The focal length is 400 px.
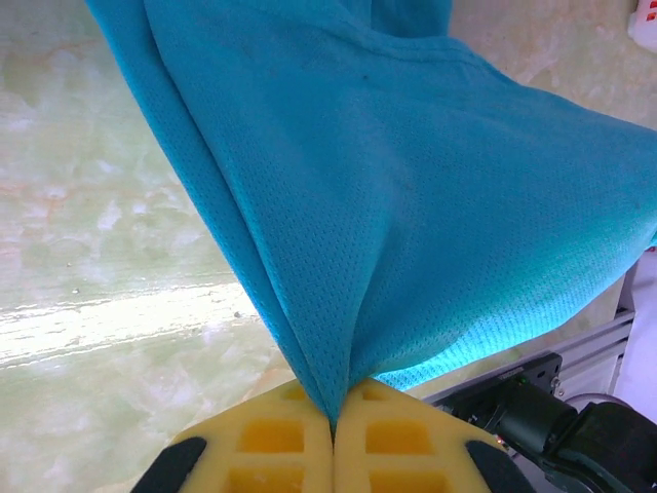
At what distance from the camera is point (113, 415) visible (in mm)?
219

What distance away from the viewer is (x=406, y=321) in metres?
0.094

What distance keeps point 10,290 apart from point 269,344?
0.141 m

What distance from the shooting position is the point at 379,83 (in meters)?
0.184

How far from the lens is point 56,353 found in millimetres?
196

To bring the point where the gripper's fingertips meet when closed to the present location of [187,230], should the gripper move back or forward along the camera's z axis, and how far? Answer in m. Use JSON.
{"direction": "forward", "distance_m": 0.120}

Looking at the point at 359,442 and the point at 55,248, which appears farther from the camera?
the point at 55,248

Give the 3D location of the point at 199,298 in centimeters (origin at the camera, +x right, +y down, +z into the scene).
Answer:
(-7.3, 3.0, 22.9)

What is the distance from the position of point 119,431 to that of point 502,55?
367mm

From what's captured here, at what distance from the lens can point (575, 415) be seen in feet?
1.260

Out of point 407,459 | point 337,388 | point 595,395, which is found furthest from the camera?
point 595,395

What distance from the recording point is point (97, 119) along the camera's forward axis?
0.181 metres

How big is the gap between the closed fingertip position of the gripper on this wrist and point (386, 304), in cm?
2.0

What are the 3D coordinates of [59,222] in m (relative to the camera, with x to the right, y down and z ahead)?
(-0.123, -0.011, 0.183)

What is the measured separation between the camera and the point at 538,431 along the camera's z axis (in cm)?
38.3

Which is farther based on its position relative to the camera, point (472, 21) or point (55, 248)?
point (472, 21)

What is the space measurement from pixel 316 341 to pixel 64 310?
0.555 feet

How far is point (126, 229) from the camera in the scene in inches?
7.83

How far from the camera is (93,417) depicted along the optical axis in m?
0.213

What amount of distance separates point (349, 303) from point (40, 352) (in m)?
0.182

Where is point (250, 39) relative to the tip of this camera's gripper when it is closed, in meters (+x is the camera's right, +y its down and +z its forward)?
(-0.034, -0.116, 0.072)

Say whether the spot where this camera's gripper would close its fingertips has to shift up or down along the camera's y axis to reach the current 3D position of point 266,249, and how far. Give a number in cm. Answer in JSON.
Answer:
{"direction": "up", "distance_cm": 2.9}

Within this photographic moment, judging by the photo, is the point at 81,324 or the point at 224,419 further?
the point at 81,324

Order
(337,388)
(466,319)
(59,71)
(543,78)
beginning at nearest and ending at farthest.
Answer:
(337,388) → (466,319) → (59,71) → (543,78)

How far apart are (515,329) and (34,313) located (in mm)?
204

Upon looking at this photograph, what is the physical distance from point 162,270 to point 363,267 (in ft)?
0.504

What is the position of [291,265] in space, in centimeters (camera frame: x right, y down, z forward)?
(-0.8, 0.4, 8.8)
